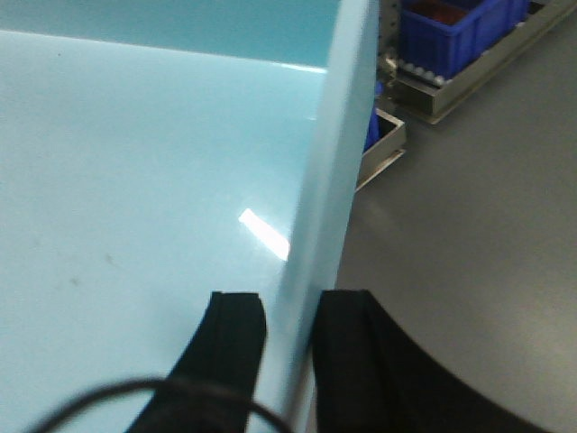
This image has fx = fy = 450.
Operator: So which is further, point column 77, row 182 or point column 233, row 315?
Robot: point column 77, row 182
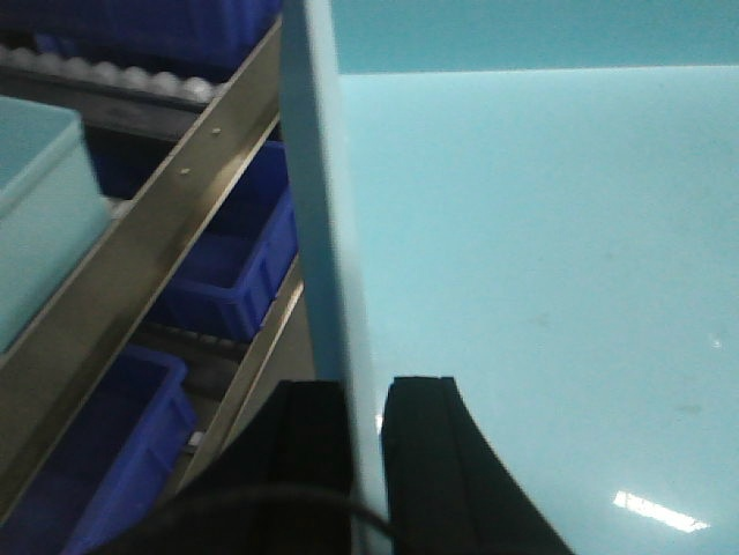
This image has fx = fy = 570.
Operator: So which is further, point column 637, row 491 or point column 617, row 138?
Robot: point column 617, row 138
